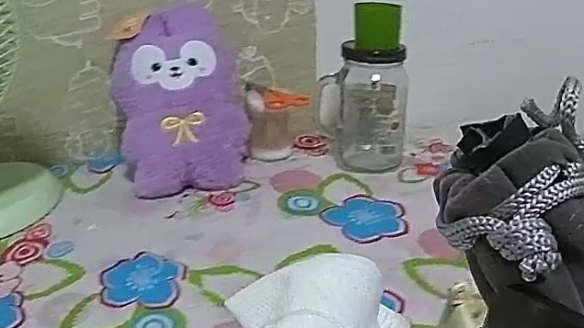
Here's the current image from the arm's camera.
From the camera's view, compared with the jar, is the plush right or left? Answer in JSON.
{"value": "left"}
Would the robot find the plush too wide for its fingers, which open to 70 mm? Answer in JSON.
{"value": true}
